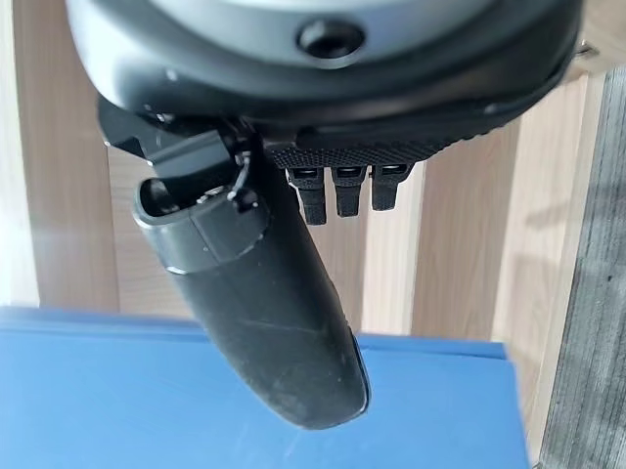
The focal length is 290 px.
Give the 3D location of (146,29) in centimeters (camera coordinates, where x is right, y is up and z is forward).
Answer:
(-2.5, 3.2, 4.4)

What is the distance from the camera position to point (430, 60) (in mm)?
46

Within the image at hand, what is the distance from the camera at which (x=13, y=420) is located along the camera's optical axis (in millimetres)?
139

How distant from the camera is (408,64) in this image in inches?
1.82

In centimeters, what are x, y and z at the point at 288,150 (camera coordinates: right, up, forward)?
(-0.6, 2.4, 7.6)

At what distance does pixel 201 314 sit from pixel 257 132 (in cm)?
4.2

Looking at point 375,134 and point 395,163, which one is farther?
point 395,163

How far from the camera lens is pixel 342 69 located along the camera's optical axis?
0.05 m

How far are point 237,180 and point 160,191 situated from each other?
18 millimetres

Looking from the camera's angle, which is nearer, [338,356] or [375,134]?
[375,134]

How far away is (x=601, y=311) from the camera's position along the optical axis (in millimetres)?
579

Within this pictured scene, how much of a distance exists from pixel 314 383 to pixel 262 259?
0.04 meters

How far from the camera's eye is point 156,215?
0.189 ft

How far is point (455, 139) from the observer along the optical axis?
0.07 meters

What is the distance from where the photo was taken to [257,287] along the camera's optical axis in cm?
6.3

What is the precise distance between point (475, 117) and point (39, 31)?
21.2 centimetres

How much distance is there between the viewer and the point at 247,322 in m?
0.07

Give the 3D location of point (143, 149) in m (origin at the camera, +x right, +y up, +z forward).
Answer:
(-0.034, 0.019, 0.060)

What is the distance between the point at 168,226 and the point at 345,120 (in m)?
0.04

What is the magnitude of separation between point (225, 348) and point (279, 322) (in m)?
0.02
